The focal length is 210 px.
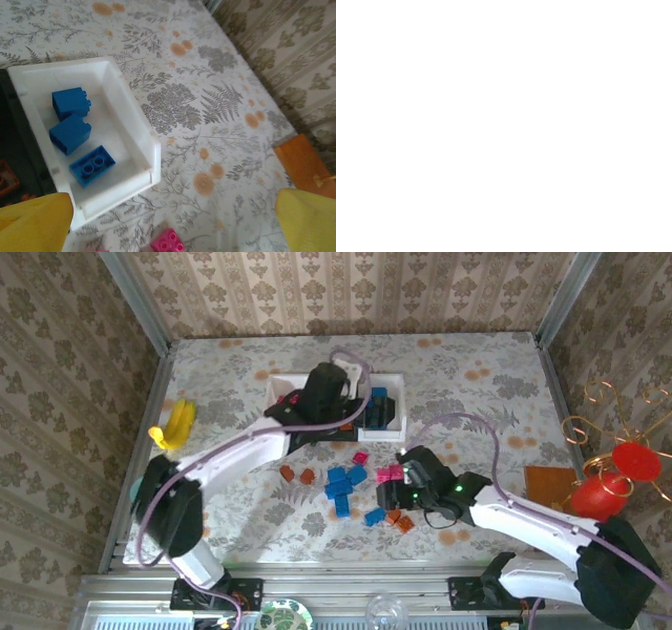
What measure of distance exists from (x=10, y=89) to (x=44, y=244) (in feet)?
0.624

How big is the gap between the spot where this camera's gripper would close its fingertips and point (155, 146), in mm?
158

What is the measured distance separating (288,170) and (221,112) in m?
0.195

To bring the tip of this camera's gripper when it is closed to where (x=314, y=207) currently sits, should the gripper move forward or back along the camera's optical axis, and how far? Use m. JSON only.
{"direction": "back", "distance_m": 0.023}

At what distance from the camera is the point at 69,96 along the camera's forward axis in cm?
27.6

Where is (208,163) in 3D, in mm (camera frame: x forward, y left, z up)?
(371, -70, -66)

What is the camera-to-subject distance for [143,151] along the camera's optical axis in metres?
0.276

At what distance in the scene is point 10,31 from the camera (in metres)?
0.317

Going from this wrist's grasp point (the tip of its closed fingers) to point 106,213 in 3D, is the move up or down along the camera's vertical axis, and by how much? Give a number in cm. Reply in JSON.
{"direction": "down", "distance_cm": 8.0}

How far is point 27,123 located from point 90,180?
3.81 inches

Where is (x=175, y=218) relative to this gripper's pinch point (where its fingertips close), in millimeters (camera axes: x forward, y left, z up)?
(207, -7, -101)

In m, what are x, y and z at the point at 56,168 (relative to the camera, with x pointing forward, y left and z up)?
(0.192, 0.107, -0.040)

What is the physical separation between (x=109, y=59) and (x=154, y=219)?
0.231 m

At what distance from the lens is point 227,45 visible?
1.900 feet

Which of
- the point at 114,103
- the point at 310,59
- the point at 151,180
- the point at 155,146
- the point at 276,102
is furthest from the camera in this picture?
the point at 276,102

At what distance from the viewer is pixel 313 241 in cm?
7.1

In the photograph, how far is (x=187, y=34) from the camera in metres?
0.520

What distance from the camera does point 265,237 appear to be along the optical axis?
13.87 inches

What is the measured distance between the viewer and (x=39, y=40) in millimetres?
332

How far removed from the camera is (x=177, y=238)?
271 mm

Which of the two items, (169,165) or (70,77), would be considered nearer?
(70,77)

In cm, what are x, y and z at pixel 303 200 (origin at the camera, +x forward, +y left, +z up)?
(7.6, -5.0, -2.8)

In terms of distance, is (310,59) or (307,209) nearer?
(307,209)

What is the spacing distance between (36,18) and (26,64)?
0.327 ft

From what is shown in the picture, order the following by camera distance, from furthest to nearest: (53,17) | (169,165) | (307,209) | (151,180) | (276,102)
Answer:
(276,102) → (53,17) → (169,165) → (151,180) → (307,209)

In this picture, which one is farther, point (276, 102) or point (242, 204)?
point (276, 102)

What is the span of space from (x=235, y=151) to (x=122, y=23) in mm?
358
